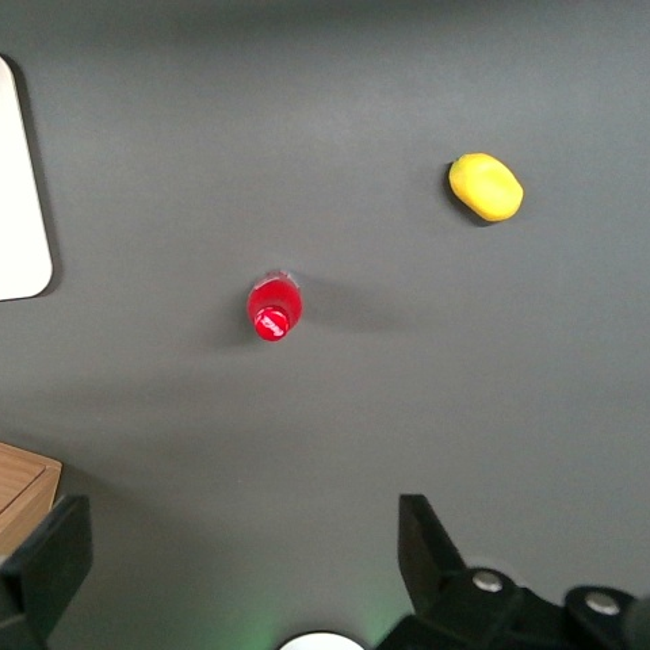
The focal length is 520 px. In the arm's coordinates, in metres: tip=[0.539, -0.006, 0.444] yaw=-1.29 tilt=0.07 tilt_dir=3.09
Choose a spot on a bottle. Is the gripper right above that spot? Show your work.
Bottle: at (275, 308)
Where the gripper would land: (270, 317)
Offset right in the picture ≈ 0.004 m
Offset up in the picture ≈ 0.007 m
Picture right, in the arm's axes = (cos(yaw), sin(yaw)) = (cos(-1.29), sin(-1.29)) = (0.277, -0.961)
Picture up, in the arm's axes = (-sin(yaw), cos(yaw)) = (0.961, 0.277)
Move = offset right · picture right + offset up · picture up = 0.004 · (0.277, -0.961) + 0.007 · (0.961, 0.277) = (0.008, -0.002) m
New position = tip + move = (0.539, -0.006) + (0.008, -0.002) = (0.547, -0.008) m
Length of the move = √(0.008² + (-0.002)²) = 0.008 m
Lined up (within 0.02 m)? 0.008 < 0.02, so yes
